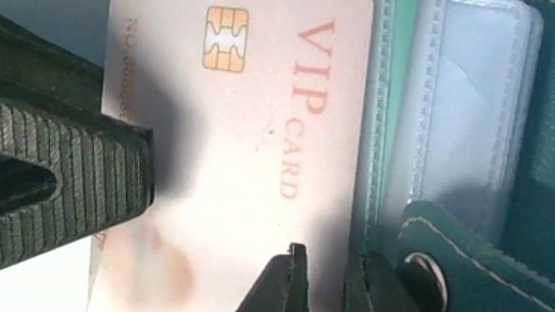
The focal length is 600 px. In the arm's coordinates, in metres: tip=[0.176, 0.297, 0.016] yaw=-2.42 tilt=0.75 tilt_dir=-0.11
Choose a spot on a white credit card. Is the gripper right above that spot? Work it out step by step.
White credit card: pixel (247, 70)
Going straight down, the gripper lands at: (328, 285)
Offset right in the image ≈ -0.012 m
Offset up in the image ≈ 0.035 m
Image right, in the arm's axes = (cos(yaw), sin(yaw)) = (cos(-2.42), sin(-2.42)) = (-0.751, -0.661)
Image up, in the arm's axes = (-sin(yaw), cos(yaw)) = (0.661, -0.751)
Move = offset right × image right + offset up × image up = -0.012 × (-0.751, -0.661) + 0.035 × (0.661, -0.751) = (0.032, -0.018) m
New position = tip + move = (0.176, 0.297) + (0.032, -0.018) = (0.208, 0.279) m
Distance to move = √(0.032² + (-0.018)²) = 0.037 m
Lined up (within 0.02 m)? 0.037 ≥ 0.02, so no
